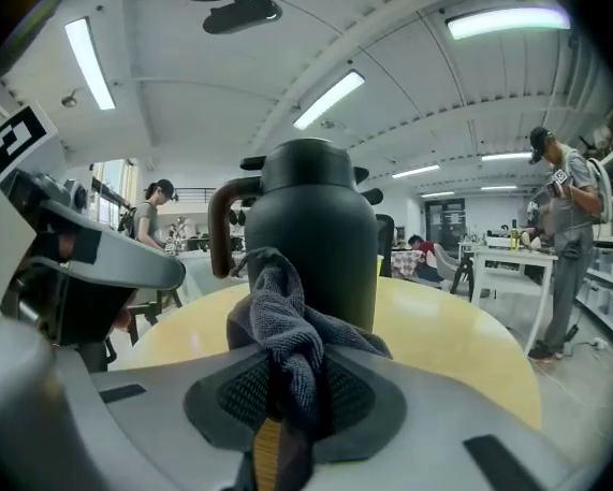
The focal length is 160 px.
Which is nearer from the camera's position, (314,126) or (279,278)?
(279,278)

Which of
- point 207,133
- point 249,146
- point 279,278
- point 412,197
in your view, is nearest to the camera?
point 279,278

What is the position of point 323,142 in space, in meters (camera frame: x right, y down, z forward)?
(0.014, -0.084, 0.121)

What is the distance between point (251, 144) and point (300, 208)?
11.975ft

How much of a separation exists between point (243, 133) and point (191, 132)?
927 mm

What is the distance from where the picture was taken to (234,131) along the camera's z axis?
248.6cm

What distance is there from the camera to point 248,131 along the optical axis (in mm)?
2570

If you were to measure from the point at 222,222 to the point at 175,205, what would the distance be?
28.529 ft

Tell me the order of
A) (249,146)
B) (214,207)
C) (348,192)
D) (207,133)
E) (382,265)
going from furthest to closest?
(249,146) > (207,133) > (382,265) > (214,207) > (348,192)

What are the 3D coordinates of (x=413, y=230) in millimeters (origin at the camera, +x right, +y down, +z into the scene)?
(3769, -583, 5170)

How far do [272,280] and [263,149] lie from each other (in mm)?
3907

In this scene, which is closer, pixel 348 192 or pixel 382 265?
pixel 348 192

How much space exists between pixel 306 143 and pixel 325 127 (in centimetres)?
262.7

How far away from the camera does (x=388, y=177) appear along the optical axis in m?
4.855

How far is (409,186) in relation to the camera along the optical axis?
5113 millimetres

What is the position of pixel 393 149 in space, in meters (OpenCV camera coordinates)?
(1.981, -2.208, 3.239)

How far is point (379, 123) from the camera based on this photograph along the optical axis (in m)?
2.428

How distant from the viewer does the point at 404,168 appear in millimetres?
4096

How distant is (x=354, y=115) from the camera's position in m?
2.283

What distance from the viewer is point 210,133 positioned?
238.3cm

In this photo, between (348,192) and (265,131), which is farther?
(265,131)

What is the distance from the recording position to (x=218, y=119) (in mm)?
2091

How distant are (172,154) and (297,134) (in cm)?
251.7
